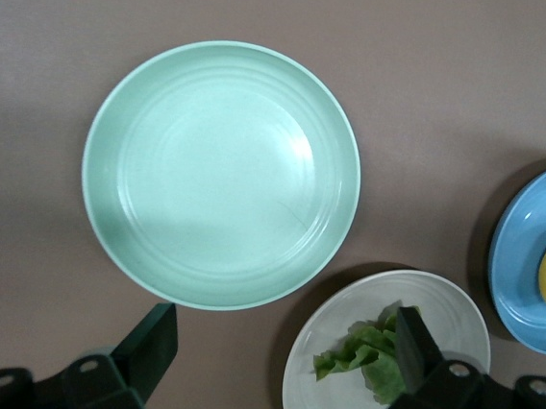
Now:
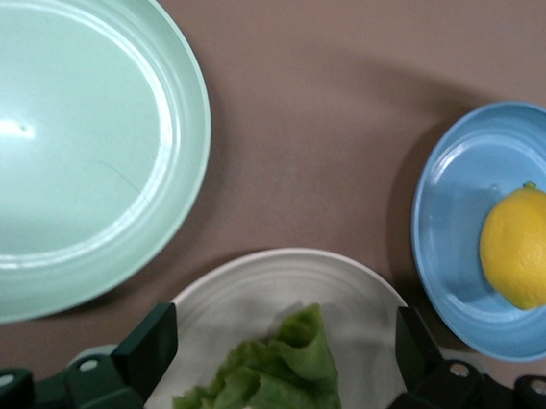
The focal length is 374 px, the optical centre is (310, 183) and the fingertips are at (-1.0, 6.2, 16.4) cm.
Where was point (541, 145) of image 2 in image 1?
out of view
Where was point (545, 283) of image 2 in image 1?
out of view
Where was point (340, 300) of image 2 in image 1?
[430, 301]
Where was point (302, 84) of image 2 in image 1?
[414, 142]
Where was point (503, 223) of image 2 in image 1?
out of view
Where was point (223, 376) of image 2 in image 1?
[351, 348]
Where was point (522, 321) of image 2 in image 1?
out of view
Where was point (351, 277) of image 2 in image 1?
[441, 289]
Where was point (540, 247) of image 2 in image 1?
out of view
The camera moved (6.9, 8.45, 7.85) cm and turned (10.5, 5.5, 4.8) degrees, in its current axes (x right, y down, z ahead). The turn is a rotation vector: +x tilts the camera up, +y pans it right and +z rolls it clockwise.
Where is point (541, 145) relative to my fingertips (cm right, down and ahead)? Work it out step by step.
Same point in image 1: out of view, so can't triangulate
Depth by eye ~ 31.2 cm
Right of the camera ~ 19.5 cm
Down from the camera ~ -3.2 cm
Offset = (right, down, depth) - fingertips = (19.5, -3.2, 31.2) - (-1.0, 6.2, 16.4) = (20.5, -9.4, 14.8) cm
Between the fingers? no
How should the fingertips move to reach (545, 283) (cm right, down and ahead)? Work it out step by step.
Same point in image 1: out of view, so can't triangulate
Depth by eye ~ 24.2 cm
Right of the camera ~ 15.4 cm
Down from the camera ~ 6.6 cm
Offset = (right, down, depth) - fingertips = (15.4, 6.6, 24.2) - (-1.0, 6.2, 16.4) = (16.4, 0.4, 7.8) cm
Between the fingers? no
